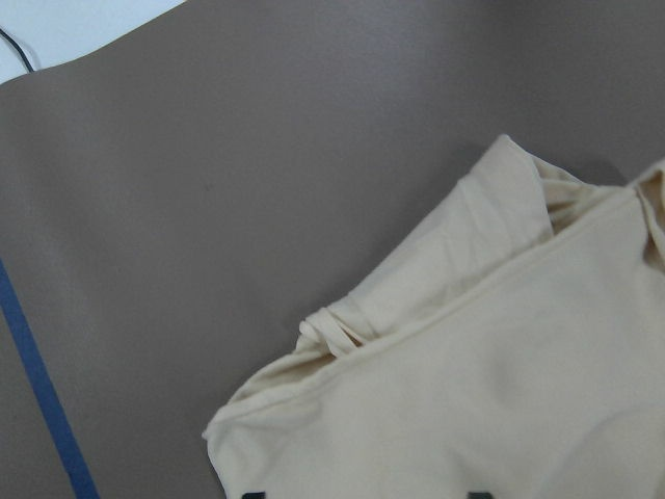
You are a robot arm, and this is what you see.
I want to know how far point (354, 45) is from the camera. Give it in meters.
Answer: 0.277 meters
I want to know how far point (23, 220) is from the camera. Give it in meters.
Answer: 0.266 meters
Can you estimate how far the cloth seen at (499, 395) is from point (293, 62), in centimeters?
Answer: 20.8 centimeters
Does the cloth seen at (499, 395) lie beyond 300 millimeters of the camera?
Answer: No
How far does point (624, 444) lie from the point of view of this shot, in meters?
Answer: 0.216 meters
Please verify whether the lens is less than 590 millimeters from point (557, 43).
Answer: Yes
